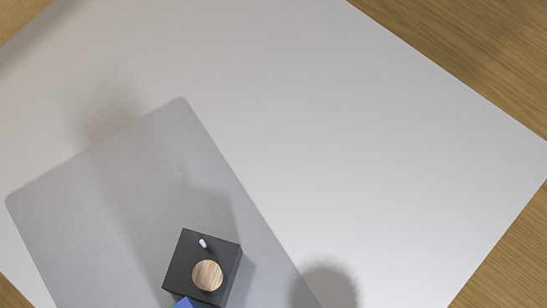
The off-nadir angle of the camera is 21 deg.
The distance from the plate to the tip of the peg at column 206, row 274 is 2.3 cm.
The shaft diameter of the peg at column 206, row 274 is 4.6 cm.
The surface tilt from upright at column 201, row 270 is 90 deg.
